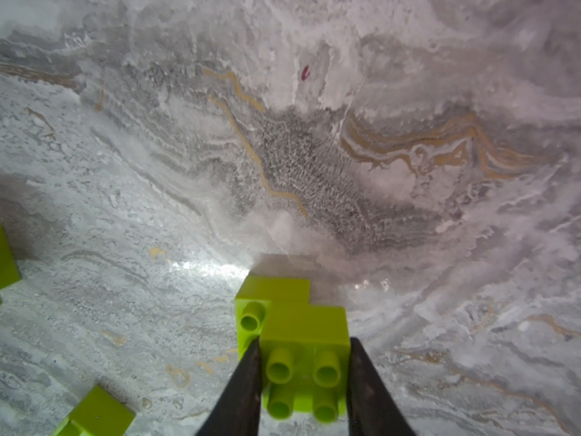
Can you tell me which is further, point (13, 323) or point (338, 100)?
point (13, 323)

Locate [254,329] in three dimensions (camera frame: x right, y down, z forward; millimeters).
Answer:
(-15, 45, 108)

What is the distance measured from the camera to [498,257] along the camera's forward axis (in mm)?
106

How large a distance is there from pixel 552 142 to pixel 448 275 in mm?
63

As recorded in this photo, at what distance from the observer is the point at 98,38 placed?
10.3 cm

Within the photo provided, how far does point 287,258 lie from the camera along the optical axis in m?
0.120

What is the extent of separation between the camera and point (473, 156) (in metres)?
0.096

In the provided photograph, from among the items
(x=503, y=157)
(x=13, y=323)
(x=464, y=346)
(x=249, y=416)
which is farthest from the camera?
(x=13, y=323)

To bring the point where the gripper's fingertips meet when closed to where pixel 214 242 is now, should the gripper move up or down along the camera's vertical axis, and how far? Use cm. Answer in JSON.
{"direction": "up", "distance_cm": 3.8}

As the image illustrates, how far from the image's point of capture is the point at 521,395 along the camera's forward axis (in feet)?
0.408

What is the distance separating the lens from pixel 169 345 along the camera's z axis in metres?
0.146

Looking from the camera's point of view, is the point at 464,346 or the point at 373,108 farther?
the point at 464,346

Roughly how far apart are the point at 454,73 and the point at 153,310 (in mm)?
177

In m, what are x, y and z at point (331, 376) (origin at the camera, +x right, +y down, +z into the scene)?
(0.014, 0.050, 0.084)

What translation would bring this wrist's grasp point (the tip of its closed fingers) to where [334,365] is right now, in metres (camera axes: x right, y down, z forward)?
(0.010, -0.003, -0.014)

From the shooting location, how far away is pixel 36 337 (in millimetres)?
157

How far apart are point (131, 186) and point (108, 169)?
0.013 m

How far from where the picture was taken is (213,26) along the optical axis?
3.79 inches

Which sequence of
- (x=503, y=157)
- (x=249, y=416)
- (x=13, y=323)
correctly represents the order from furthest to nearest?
(x=13, y=323), (x=503, y=157), (x=249, y=416)

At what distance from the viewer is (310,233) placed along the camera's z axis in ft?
0.377

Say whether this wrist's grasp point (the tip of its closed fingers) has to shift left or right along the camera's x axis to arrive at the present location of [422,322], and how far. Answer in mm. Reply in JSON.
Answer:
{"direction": "right", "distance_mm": 61}

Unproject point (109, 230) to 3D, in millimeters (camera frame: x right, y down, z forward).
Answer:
(-92, 6, 129)

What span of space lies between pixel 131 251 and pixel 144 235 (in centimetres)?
1.2

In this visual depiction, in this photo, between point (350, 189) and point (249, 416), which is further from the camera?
point (350, 189)

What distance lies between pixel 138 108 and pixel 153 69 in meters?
0.017

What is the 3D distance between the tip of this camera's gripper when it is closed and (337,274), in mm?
38

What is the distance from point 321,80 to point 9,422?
0.293m
